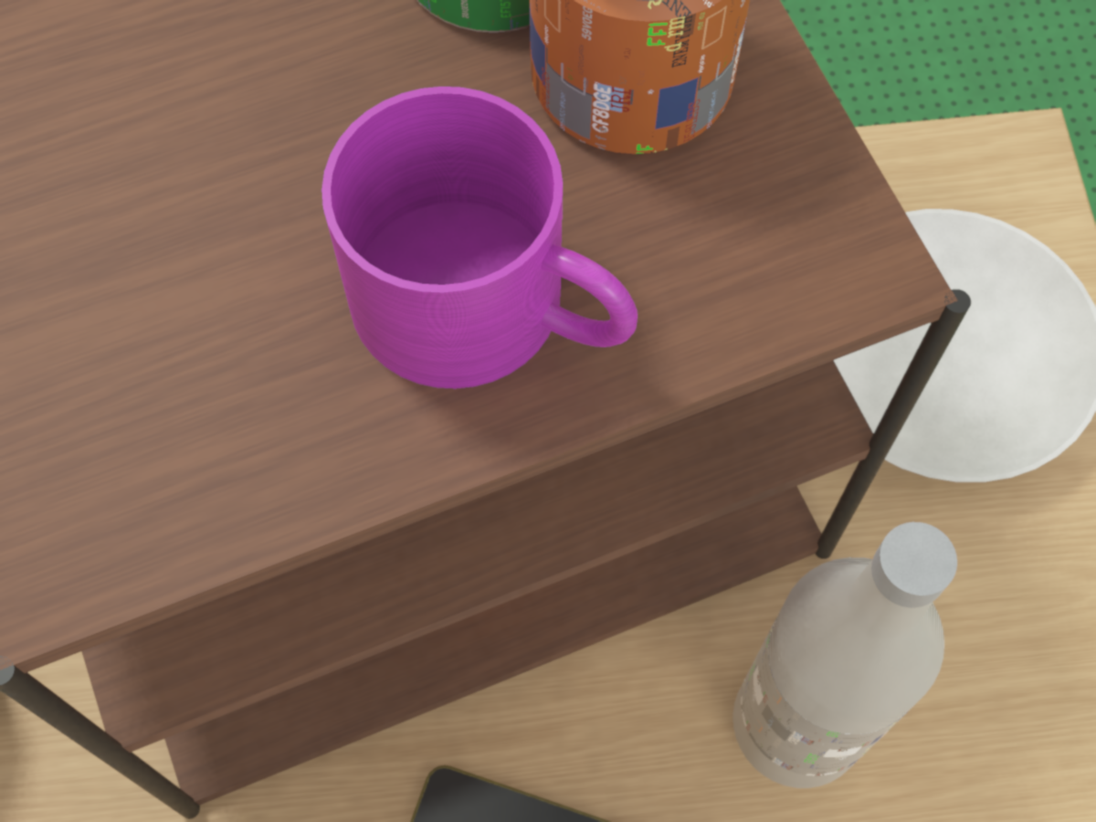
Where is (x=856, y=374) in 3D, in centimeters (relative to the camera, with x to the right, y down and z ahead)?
(19.4, -2.3, 94.1)

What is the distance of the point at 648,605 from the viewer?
34.39 inches

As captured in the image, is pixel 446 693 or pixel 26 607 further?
pixel 446 693

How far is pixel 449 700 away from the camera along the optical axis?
857 mm

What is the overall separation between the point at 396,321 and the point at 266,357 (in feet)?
0.25

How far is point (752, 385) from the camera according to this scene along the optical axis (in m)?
0.60

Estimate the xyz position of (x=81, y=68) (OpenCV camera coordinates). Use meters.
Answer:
(-0.203, -0.149, 0.652)

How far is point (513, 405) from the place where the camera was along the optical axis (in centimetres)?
58.8

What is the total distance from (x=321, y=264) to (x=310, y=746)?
1.113 ft

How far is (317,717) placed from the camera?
0.85 meters

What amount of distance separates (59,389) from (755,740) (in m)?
0.42

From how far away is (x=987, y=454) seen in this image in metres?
0.91

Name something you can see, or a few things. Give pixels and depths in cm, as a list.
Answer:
- bottle (846, 658): 65.3 cm

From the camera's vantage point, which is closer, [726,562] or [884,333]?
[884,333]

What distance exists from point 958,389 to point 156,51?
0.53 metres

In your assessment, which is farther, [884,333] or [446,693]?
[446,693]

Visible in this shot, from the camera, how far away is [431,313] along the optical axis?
532 millimetres

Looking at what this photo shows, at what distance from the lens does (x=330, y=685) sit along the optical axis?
2.803 ft
